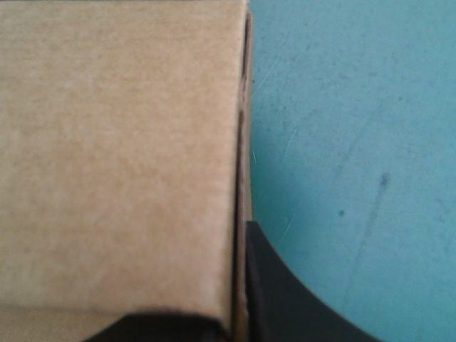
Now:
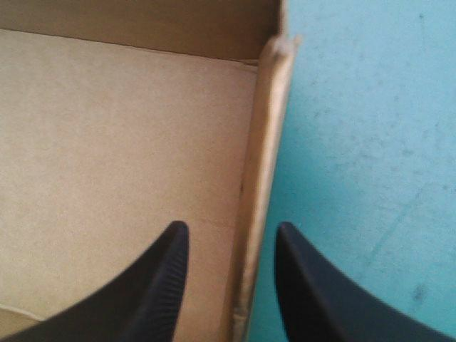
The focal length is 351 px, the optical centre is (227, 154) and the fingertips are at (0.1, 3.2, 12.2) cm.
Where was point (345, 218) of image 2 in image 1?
[328, 124]
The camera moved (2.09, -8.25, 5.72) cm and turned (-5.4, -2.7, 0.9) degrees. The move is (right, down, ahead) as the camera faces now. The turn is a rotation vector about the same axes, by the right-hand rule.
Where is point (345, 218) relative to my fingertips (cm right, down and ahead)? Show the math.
Same point in image 1: (328, 124)
Lens distortion: small
With the camera's turn undone = (328, 124) rotated by (5.4, 2.7, -0.9) degrees = (347, 88)
Parallax in y = 88 - 218 = -130 px
Pixels from centre = 88 - 154 = -66 px
Depth = (focal length * move down - pixels from centre * move ahead) / parallax = (351 * (-8.25) - (-66) * 5.72) / (-130) = (-2895.75 - (-377.52)) / (-130) = -2518.23 / (-130) = 19.4 cm
Right of the camera = (x - centre x) * depth / focal length = (345 - 227) * 19.4 / 351 = 6.5 cm
Down from the camera = (y - centre y) * depth / focal length = (218 - 154) * 19.4 / 351 = 3.5 cm
Offset = (right, down, depth) - fingertips = (6.5, 3.5, 19.4) - (0.1, 3.2, 12.2) = (6.4, 0.3, 7.2) cm
Between the fingers? no
